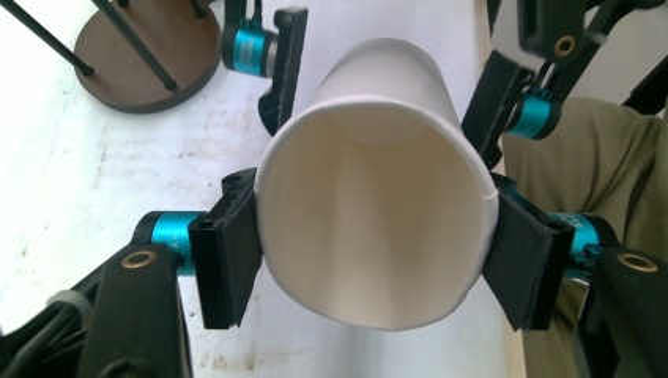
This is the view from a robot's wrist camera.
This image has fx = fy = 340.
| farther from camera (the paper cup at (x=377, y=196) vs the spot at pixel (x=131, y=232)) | the spot at pixel (x=131, y=232) |
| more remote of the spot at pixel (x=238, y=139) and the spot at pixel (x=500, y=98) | the spot at pixel (x=238, y=139) |
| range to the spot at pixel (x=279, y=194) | 94 mm |
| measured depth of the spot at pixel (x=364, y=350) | 192 mm |
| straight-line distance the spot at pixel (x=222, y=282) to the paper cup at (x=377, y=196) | 69 mm |
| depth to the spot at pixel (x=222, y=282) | 74 mm |
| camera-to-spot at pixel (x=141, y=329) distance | 52 mm |
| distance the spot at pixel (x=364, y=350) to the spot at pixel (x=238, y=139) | 156 mm |
